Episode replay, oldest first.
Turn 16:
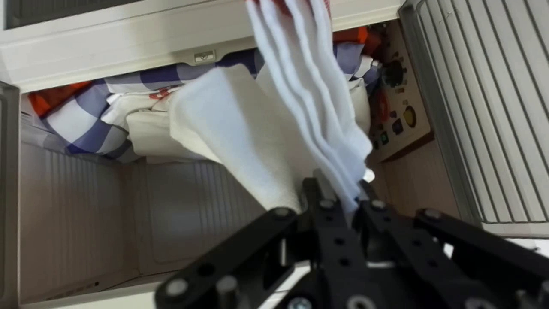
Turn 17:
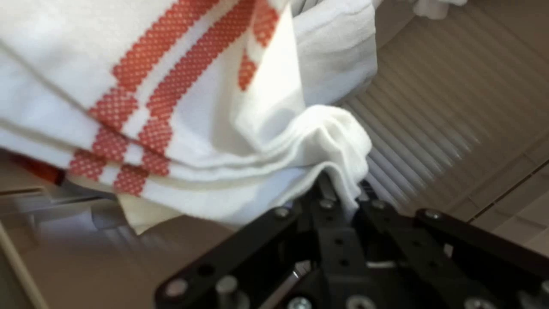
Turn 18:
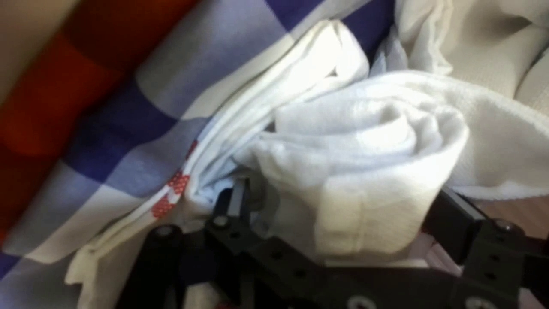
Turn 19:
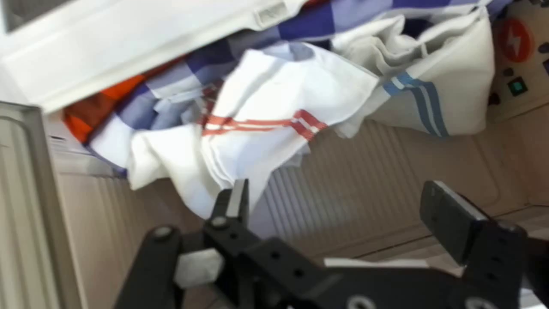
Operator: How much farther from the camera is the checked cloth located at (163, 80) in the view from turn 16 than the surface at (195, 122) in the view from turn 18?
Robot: 24.4 cm
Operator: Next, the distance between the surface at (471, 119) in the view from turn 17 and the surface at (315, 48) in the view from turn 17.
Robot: approximately 22.4 cm
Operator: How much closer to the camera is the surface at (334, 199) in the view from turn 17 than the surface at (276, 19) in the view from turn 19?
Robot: 7.4 cm
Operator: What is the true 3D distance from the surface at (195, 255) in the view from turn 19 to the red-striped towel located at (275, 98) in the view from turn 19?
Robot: approximately 21.2 cm
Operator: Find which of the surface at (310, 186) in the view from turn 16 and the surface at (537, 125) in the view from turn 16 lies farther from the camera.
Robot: the surface at (537, 125) in the view from turn 16
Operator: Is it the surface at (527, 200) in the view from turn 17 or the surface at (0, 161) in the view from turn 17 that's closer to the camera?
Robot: the surface at (0, 161) in the view from turn 17
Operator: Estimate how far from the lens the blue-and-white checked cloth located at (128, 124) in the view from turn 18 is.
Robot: approximately 10.5 cm
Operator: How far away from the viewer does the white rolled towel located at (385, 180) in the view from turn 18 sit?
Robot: approximately 11.1 cm
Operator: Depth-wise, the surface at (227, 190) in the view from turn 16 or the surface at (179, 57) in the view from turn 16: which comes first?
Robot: the surface at (179, 57) in the view from turn 16
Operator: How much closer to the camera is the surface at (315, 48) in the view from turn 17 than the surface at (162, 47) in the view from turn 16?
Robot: 8.7 cm
